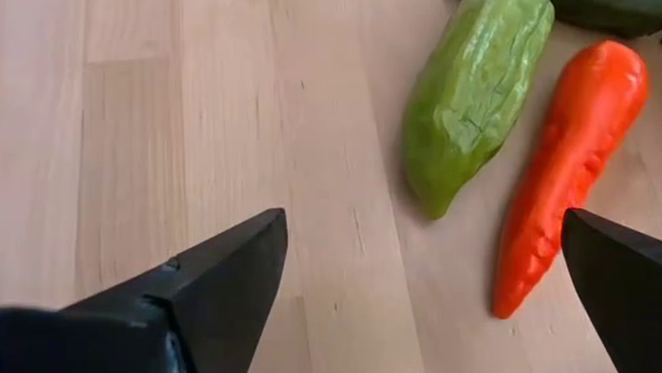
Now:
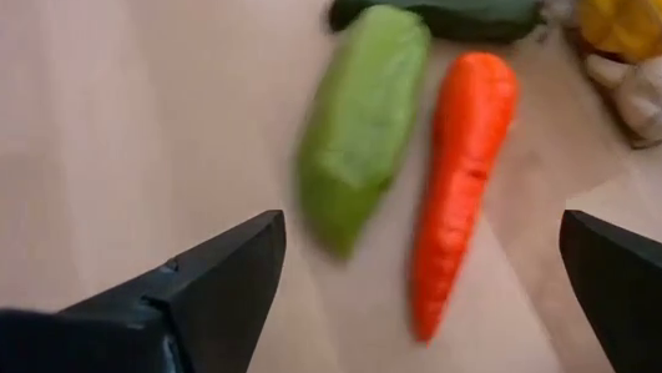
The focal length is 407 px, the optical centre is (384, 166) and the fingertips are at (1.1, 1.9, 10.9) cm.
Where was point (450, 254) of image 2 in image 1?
[551, 239]
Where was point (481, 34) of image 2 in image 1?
[607, 22]
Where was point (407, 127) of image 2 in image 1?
[521, 103]
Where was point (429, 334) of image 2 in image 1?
[508, 313]
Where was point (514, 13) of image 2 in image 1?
[650, 5]
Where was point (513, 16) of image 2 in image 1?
[647, 9]
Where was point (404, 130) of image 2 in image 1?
[519, 105]
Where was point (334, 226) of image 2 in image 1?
[432, 184]
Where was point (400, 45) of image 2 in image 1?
[529, 18]
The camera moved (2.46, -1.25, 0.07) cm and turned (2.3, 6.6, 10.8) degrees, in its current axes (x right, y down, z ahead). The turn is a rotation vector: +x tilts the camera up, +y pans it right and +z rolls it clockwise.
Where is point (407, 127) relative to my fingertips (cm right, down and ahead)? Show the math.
In image 1: (521, 103)
Lens distortion: small
Corrected for the turn = (521, 103) rotated by (-2.3, -6.6, -10.8) degrees = (458, 102)
Shift in x = 458 - 407 = 51 px
Pixels from centre = 458 - 384 = 74 px
Depth = (focal length * move right - pixels from centre * move ahead) / shift = (407 * 2.46 - 74 * 0.07) / 51 = (1001.22 - 5.18) / 51 = 996.04 / 51 = 19.5 cm
Right of the camera = (x - centre x) * depth / focal length = (407 - 384) * 19.5 / 407 = 1.1 cm
Down from the camera = (y - centre y) * depth / focal length = (127 - 166) * 19.5 / 407 = -1.9 cm
From the fingertips = (right, down, depth) - fingertips = (1.1, -1.9, 19.5) - (1.1, 1.9, 10.9) = (0.0, -3.8, 8.6) cm
Between the fingers? no
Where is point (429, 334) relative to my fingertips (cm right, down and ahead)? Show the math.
In image 1: (508, 313)
Lens distortion: small
Corrected for the turn = (508, 313) rotated by (-2.3, -6.6, -10.8) degrees = (486, 305)
Shift in x = 486 - 429 = 57 px
Pixels from centre = 486 - 384 = 102 px
Depth = (focal length * move right - pixels from centre * move ahead) / shift = (407 * 2.46 - 102 * 0.07) / 57 = (1001.22 - 7.14) / 57 = 994.08 / 57 = 17.4 cm
Right of the camera = (x - centre x) * depth / focal length = (429 - 384) * 17.4 / 407 = 1.9 cm
Down from the camera = (y - centre y) * depth / focal length = (334 - 166) * 17.4 / 407 = 7.2 cm
From the fingertips = (right, down, depth) - fingertips = (1.9, 7.2, 17.4) - (1.1, 1.9, 10.9) = (0.8, 5.3, 6.5) cm
Between the fingers? no
